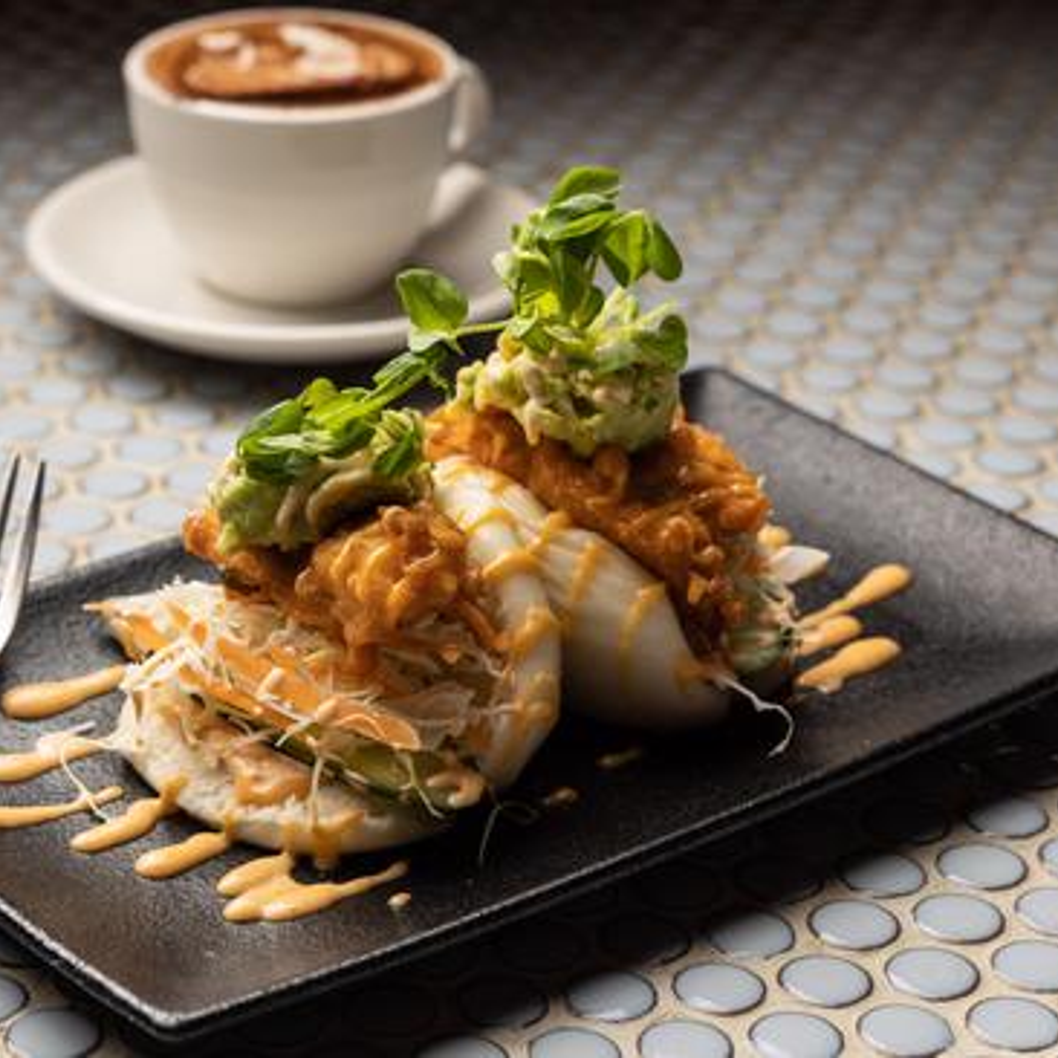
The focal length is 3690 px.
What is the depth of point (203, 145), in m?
1.020
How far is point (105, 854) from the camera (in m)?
0.748
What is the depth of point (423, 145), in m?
1.043
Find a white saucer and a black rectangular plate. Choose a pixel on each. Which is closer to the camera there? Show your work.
White saucer: at (189, 313), depth ≈ 105.9 cm
Black rectangular plate: at (625, 822), depth ≈ 75.9 cm
Compare the depths: 75.9 < 105.9
Closer: black rectangular plate
